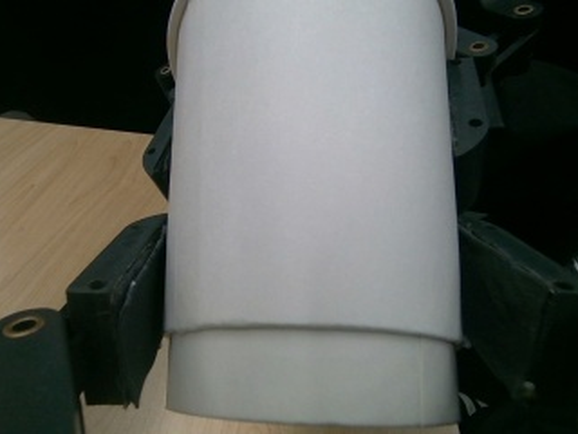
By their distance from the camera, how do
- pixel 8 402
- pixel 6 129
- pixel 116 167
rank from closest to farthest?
1. pixel 8 402
2. pixel 116 167
3. pixel 6 129

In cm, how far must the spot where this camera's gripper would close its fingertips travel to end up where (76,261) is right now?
29.6

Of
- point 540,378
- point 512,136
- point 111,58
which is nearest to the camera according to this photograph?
point 540,378

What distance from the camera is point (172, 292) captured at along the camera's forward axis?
0.238ft

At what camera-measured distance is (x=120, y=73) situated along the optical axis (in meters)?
1.035

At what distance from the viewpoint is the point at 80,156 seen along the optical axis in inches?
18.23

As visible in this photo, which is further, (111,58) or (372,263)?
(111,58)

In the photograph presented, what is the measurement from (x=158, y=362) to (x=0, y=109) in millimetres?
1339

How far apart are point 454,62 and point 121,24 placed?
1044mm

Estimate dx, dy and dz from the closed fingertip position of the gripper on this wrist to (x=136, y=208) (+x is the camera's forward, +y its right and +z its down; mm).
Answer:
(287, -162, -16)

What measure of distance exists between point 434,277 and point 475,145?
0.050m

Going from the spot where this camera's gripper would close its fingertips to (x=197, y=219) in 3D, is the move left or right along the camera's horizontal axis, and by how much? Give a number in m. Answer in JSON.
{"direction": "left", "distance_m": 0.019}

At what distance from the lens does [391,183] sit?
0.066 meters

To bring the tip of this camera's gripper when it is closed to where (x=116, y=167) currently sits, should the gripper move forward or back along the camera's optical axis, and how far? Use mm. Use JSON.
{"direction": "forward", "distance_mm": 339}

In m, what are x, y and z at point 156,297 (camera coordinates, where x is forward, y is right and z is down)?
(0.081, -0.028, 0.017)

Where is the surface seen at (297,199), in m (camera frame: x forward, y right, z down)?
(0.064, 0.001, -0.003)

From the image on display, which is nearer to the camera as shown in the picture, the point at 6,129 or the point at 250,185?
the point at 250,185

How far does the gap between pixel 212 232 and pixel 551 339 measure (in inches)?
2.34

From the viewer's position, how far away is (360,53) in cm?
7.0

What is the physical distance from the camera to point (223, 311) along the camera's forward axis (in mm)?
63

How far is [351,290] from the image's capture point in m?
0.061

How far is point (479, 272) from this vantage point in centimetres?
8.1

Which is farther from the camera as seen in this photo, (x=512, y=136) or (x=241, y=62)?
(x=512, y=136)

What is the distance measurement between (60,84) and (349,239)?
1306mm

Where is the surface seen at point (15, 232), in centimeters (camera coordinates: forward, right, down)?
(35.6, -26.1, 1.5)

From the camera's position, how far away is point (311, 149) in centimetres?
6.5

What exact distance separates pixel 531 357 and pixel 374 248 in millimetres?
35
